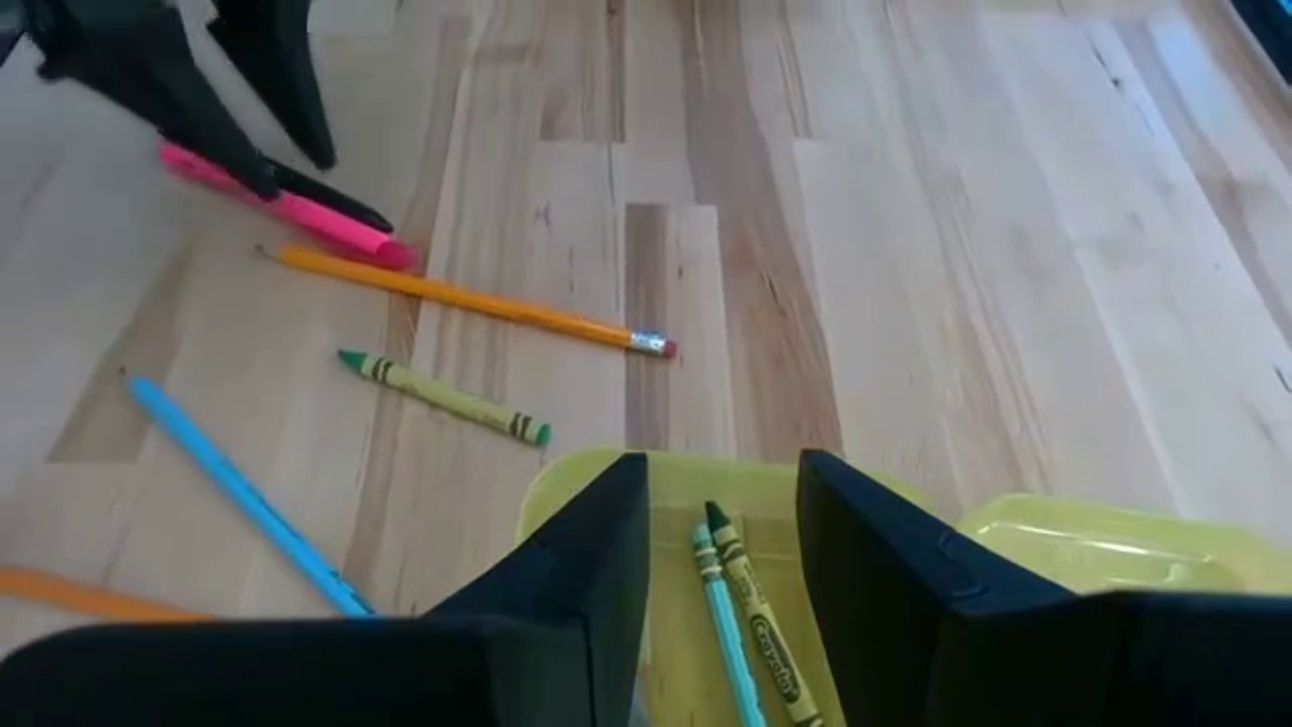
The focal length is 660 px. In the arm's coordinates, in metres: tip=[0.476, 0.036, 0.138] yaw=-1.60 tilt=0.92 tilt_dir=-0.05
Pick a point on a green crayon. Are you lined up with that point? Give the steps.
Green crayon: pixel (374, 366)
Spot straight below the gripper: (672, 633)
Error right in the picture: about -0.122 m
Error up in the picture: about 0.097 m
Picture right, in the arm's axes = (cos(yaw), sin(yaw)) = (cos(-1.60), sin(-1.60)) = (-0.029, -1.000)
Picture up, in the arm's axes = (-sin(yaw), cos(yaw)) = (1.000, -0.029)
Move = error right * picture right + error up * picture up = -0.122 * (-0.029, -1.000) + 0.097 * (1.000, -0.029) = (0.101, 0.119) m
New position = tip + move = (0.476, 0.036) + (0.101, 0.119) = (0.577, 0.155) m
Length of the move = sqrt(0.101^2 + 0.119^2) = 0.156 m
Lined up (within 0.02 m)? 0.156 >= 0.02, so no
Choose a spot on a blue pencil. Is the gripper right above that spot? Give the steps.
Blue pencil: pixel (150, 396)
Spot straight below the gripper: (672, 633)
Error right in the picture: about -0.205 m
Error up in the picture: about 0.081 m
Picture right, in the arm's axes = (cos(yaw), sin(yaw)) = (cos(-1.60), sin(-1.60)) = (-0.029, -1.000)
Picture up, in the arm's axes = (-sin(yaw), cos(yaw)) = (1.000, -0.029)
Move = error right * picture right + error up * picture up = -0.205 * (-0.029, -1.000) + 0.081 * (1.000, -0.029) = (0.087, 0.203) m
New position = tip + move = (0.476, 0.036) + (0.087, 0.203) = (0.563, 0.239) m
Length of the move = sqrt(0.087^2 + 0.203^2) = 0.221 m
Lined up (within 0.02 m)? 0.221 >= 0.02, so no
